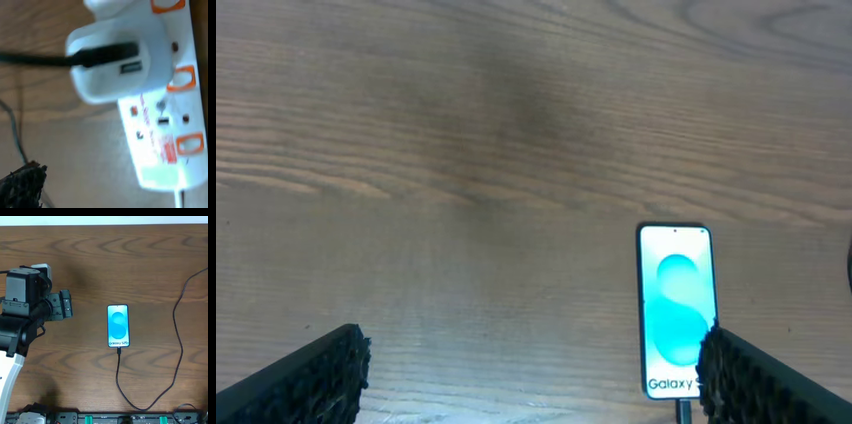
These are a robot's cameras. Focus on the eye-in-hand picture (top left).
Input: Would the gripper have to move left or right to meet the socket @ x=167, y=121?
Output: right
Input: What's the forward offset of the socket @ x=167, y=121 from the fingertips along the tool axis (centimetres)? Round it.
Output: 6 cm
